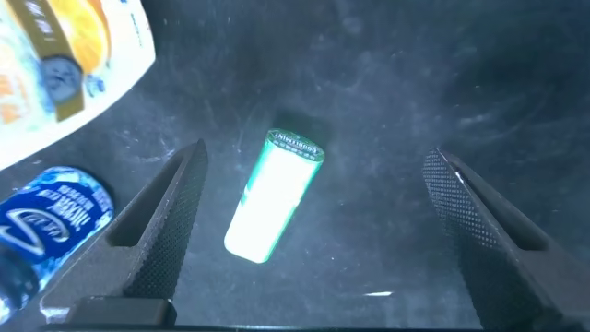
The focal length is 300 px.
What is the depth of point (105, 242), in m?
0.08
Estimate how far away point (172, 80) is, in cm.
14.7
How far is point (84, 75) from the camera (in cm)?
10.0
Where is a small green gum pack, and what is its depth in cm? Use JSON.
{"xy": [274, 195], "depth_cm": 15.8}
